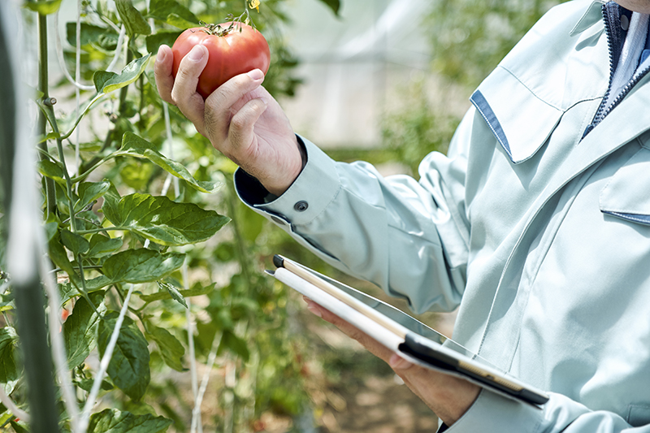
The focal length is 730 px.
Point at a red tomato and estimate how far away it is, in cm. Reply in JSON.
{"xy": [223, 53], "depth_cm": 63.3}
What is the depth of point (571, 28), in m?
0.797
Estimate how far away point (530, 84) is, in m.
0.797
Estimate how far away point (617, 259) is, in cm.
65.0
